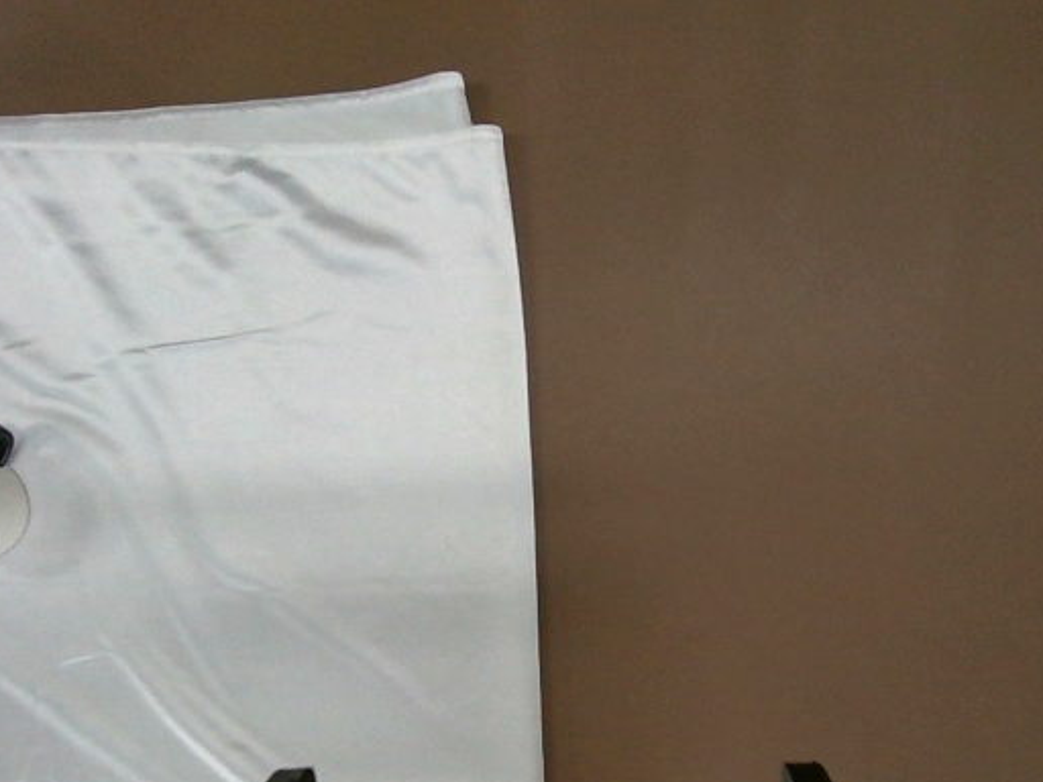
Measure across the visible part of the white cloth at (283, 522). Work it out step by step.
Actual size: about 39.7 cm
Edges: (31, 522), (532, 522)
Size in the image = 532 - 31 = 501 px
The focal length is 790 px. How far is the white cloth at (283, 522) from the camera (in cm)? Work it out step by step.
Distance from the camera = focal length * actual size / size in the image = 790 * 39.7 / 501 = 62.6 cm
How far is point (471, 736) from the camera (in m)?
0.635
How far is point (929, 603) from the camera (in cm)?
61.7
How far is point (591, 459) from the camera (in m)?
0.607
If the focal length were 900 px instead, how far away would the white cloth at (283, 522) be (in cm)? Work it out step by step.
Distance from the camera = focal length * actual size / size in the image = 900 * 39.7 / 501 = 71.3 cm
